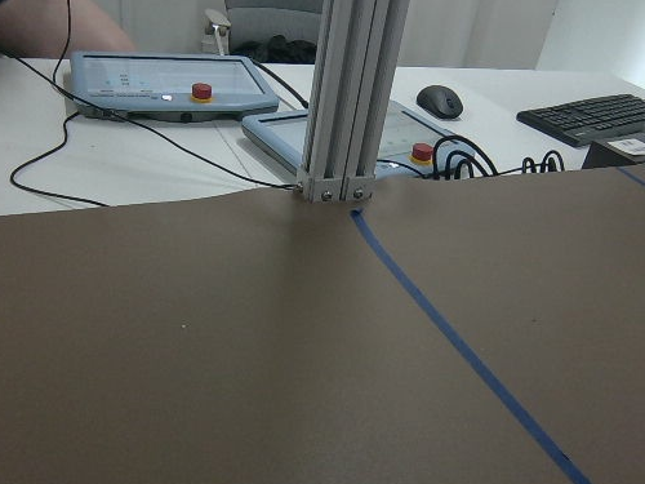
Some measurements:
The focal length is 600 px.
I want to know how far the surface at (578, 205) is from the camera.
62.3 cm.
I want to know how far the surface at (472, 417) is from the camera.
35.5 cm.
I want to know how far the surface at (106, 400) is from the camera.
33.2 cm.
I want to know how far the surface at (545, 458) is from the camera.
33.6 cm.
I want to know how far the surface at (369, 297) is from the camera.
44.0 cm.
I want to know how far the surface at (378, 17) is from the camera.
46.1 cm.
